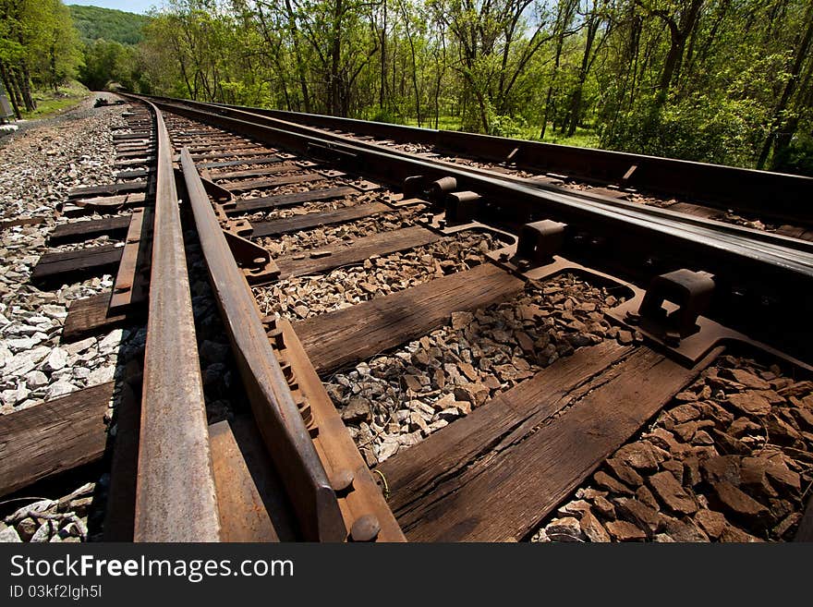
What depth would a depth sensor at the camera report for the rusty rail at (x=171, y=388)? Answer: 87 cm
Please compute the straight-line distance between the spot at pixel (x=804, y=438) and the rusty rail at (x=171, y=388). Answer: 131 cm
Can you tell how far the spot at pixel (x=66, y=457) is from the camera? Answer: 97 cm
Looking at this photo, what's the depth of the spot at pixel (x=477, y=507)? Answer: 90 cm
